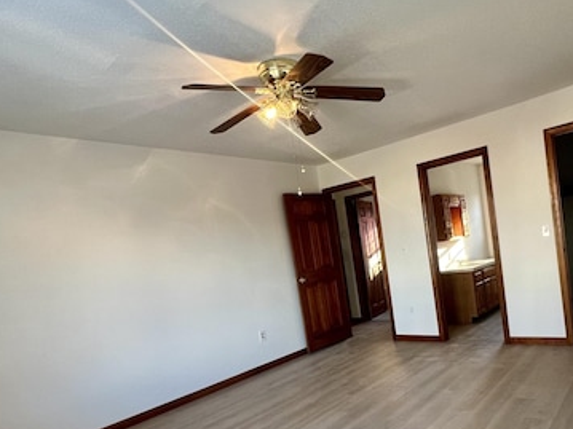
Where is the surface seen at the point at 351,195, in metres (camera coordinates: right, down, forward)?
(1.15, -0.29, 6.99)

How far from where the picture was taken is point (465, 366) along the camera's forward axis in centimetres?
349

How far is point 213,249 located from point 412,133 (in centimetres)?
251

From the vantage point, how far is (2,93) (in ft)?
10.0

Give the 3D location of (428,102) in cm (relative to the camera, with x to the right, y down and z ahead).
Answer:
(128, -97, 366)

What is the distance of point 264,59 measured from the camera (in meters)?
2.70

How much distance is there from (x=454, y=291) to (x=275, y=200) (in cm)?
267

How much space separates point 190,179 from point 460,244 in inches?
165

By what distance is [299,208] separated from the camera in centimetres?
546

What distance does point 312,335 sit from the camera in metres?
5.20

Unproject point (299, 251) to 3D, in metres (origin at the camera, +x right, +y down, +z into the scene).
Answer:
(0.21, 0.49, 5.34)

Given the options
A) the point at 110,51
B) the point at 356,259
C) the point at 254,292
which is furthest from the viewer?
the point at 356,259

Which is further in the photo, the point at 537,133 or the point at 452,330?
the point at 452,330

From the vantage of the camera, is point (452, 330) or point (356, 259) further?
point (356, 259)

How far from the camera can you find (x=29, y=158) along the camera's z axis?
3.80 metres

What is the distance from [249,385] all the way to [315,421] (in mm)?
1485

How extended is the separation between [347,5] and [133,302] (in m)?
3.07

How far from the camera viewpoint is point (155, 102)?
3.33 meters

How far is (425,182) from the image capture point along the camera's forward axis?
183 inches

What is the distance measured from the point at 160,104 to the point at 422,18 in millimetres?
1921

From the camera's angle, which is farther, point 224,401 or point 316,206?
point 316,206

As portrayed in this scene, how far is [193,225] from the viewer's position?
15.0ft

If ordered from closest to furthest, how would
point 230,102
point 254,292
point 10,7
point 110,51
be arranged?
point 10,7 → point 110,51 → point 230,102 → point 254,292
